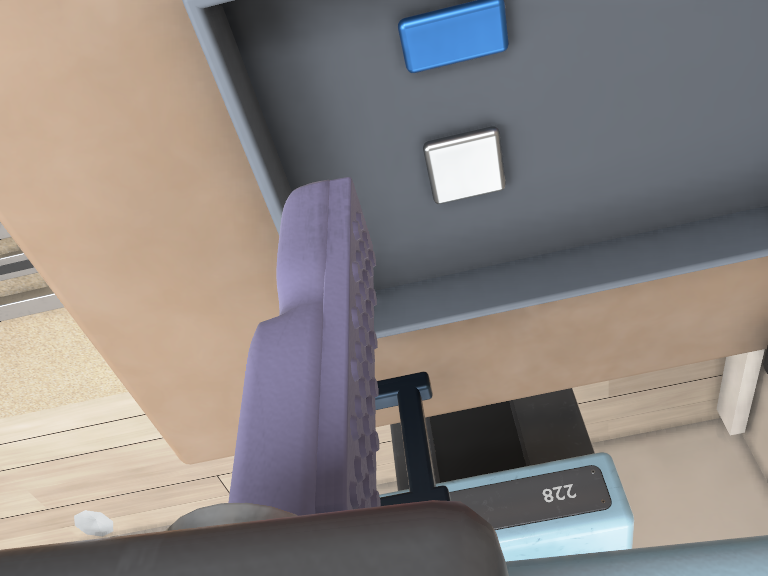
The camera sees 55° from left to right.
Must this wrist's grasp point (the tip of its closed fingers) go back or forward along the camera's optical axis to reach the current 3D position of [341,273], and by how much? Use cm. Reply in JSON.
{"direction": "back", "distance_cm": 1.9}

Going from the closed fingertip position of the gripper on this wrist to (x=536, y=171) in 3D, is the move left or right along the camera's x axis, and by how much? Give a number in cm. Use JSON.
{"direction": "right", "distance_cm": 9.6}

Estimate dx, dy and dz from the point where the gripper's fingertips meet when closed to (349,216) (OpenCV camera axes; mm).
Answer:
(-2, 2, -12)

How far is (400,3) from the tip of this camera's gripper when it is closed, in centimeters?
28.1

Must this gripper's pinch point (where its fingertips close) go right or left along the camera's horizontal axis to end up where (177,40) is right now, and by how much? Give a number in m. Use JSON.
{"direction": "left", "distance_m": 0.106}

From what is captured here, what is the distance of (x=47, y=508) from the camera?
7.003 feet

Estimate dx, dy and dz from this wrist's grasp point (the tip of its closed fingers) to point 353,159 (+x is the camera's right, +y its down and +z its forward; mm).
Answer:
(-15, -63, 311)

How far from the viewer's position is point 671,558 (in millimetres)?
55

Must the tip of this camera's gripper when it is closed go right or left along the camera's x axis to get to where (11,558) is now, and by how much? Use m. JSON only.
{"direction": "left", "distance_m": 0.018}

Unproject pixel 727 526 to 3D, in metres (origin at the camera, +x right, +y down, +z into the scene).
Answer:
(0.895, 0.621, 1.906)

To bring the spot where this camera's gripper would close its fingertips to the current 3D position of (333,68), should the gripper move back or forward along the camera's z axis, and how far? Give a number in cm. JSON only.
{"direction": "forward", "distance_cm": 27.0}

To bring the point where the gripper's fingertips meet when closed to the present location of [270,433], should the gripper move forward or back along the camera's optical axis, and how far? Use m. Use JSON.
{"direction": "back", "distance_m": 0.035}

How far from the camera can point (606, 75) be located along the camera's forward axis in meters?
0.406

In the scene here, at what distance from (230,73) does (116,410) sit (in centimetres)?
167.4

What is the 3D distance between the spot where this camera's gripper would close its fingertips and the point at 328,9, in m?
0.280

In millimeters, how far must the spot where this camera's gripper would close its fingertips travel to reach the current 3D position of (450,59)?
287

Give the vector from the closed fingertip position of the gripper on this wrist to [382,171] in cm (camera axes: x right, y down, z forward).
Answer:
(0.2, -5.7, 31.8)

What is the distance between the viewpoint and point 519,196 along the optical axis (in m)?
0.459

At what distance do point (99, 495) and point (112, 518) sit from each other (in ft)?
0.436

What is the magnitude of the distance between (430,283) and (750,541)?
0.444 m
